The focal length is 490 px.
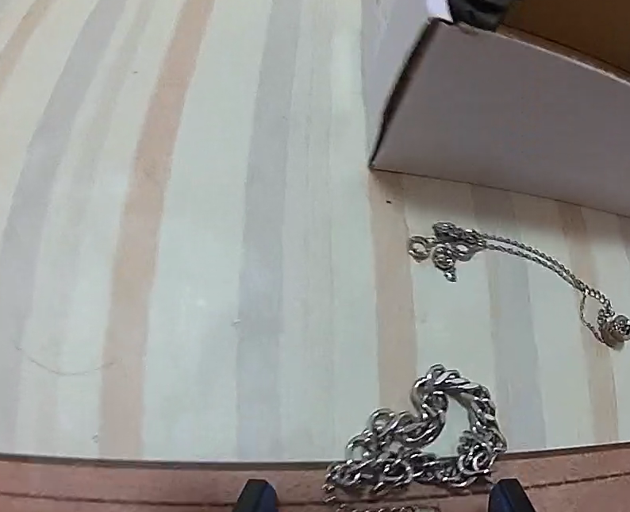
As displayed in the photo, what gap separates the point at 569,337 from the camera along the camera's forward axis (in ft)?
0.52

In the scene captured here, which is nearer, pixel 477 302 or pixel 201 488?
pixel 201 488

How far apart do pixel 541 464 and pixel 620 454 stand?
38 mm

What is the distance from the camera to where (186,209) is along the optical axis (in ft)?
0.52

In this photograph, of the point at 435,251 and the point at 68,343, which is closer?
the point at 68,343

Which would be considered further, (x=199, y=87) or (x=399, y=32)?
(x=199, y=87)

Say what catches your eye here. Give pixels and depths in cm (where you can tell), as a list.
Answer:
- striped tabletop (74, 156): 16.3 cm
- heavy silver chain (426, 444)
- white cardboard box (536, 115): 13.9 cm
- pendant (615, 329): 16.1 cm

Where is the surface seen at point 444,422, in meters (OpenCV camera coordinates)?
(0.040, 0.051, 0.140)

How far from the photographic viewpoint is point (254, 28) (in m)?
0.20

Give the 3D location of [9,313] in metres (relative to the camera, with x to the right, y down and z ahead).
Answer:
(-0.100, 0.013, 0.136)

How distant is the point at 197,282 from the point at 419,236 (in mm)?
75

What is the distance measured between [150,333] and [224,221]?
0.143 feet

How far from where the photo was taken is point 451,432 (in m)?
0.14

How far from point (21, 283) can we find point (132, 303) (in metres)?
0.04

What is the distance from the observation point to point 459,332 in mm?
153

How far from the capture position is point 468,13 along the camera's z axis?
0.513 ft

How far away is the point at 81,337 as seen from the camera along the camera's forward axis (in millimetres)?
136

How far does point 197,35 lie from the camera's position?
196 mm
